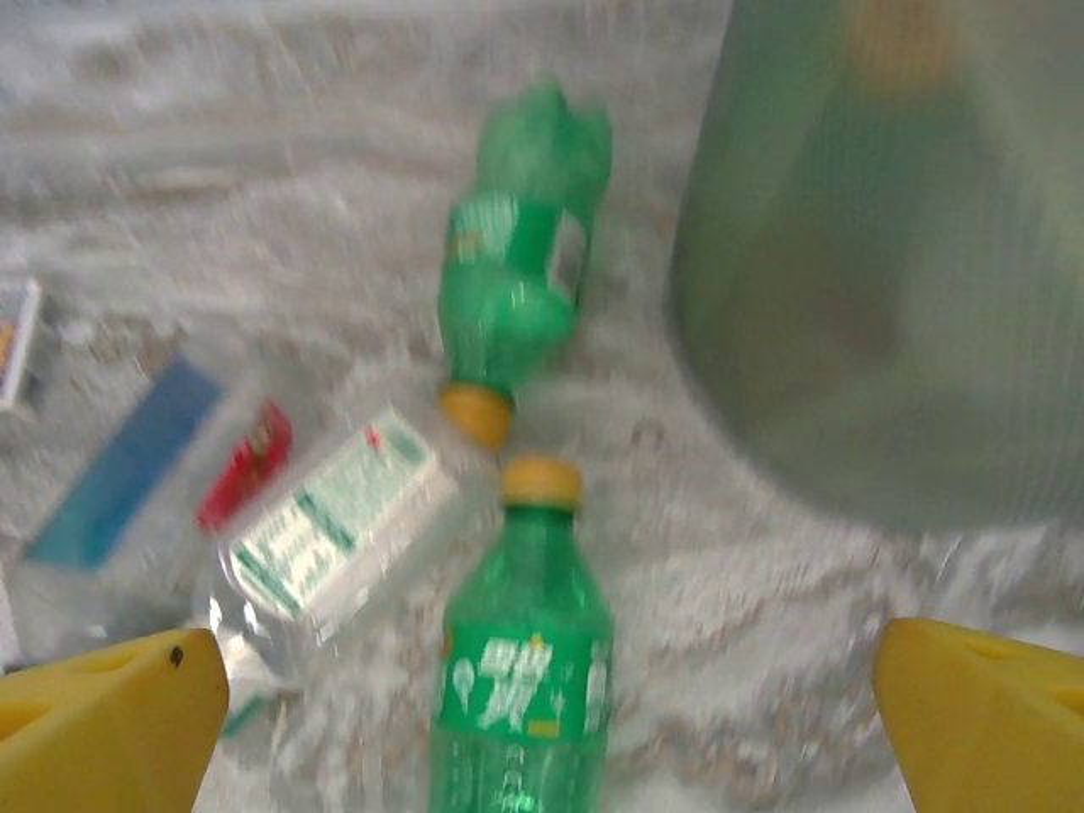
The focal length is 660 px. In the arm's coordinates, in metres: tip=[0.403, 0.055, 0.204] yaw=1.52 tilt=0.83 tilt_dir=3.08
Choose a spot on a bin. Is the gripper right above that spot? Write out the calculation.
Bin: pixel (896, 256)
Going straight down, the gripper lands at: (546, 667)
Gap right in the picture ≈ 0.077 m
Gap up in the picture ≈ 0.080 m
Picture right, in the arm's axes = (cos(yaw), sin(yaw)) = (cos(1.52), sin(1.52)) = (0.051, 0.999)
Picture up, in the arm's axes = (-sin(yaw), cos(yaw)) = (-0.999, 0.051)
Move = gap right · picture right + gap up · picture up = 0.077 · (0.051, 0.999) + 0.080 · (-0.999, 0.051) = (-0.076, 0.081) m
Goal = tip + move = (0.403, 0.055) + (-0.076, 0.081) = (0.327, 0.136) m
Length of the move = √((-0.076)² + 0.081²) = 0.111 m
Lined up (within 0.02 m)? 0.111 ≥ 0.02, so no
